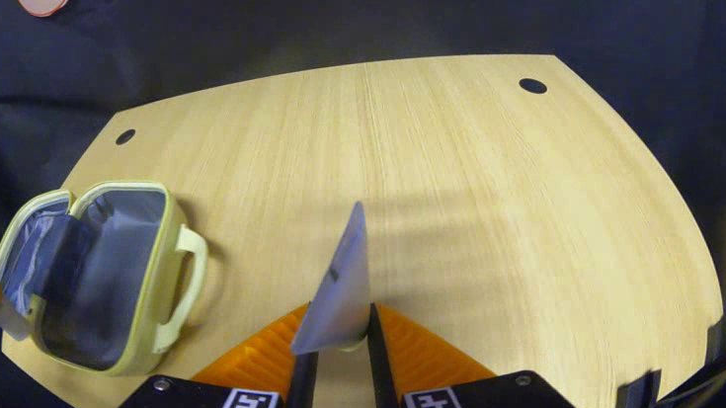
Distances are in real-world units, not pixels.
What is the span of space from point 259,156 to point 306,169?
8.9 cm

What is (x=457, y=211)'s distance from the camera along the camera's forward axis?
367 millimetres

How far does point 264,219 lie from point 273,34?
0.399 meters

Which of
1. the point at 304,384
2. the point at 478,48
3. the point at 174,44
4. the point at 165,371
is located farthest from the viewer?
the point at 478,48

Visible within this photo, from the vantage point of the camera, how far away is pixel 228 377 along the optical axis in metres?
0.082

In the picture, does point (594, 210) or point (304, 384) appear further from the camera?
point (594, 210)

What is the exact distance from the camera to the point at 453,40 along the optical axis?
1.767 ft

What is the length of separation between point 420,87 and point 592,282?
0.448 m

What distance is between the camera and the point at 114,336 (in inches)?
10.81

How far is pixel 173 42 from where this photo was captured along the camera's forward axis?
18.56 inches

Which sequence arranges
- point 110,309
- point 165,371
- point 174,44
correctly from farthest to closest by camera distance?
point 174,44
point 110,309
point 165,371

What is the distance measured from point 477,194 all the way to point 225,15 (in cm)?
53.7

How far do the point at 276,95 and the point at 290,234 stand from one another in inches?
13.87

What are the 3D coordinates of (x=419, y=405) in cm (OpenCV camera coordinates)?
(1.7, 6.2, 6.9)

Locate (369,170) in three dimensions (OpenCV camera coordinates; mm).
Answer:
(10, -50, 422)

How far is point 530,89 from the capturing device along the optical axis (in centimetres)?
49.9

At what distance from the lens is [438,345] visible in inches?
4.33

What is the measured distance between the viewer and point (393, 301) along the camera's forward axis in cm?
30.7

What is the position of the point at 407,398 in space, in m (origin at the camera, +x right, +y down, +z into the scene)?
(0.014, 0.061, 0.072)

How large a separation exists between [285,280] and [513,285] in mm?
244

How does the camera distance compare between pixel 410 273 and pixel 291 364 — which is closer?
pixel 291 364

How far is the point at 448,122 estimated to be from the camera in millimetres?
465

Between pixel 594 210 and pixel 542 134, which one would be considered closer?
pixel 594 210
